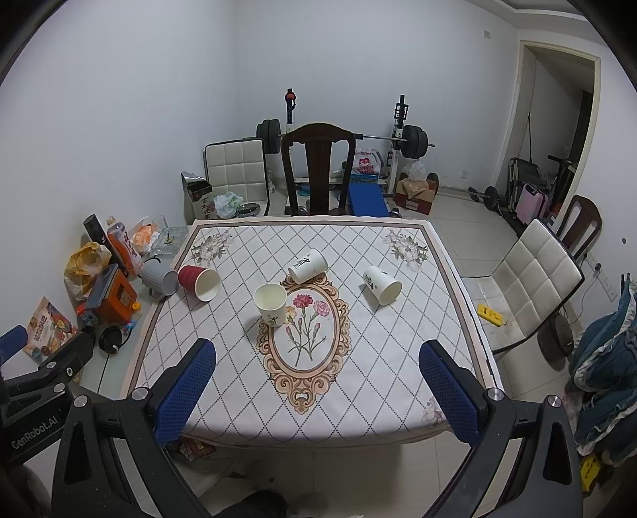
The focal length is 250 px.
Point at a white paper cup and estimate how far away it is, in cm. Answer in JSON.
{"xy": [385, 288], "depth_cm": 57.2}
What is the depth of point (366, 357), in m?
0.515
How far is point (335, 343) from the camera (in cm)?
54.1
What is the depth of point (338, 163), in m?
2.313
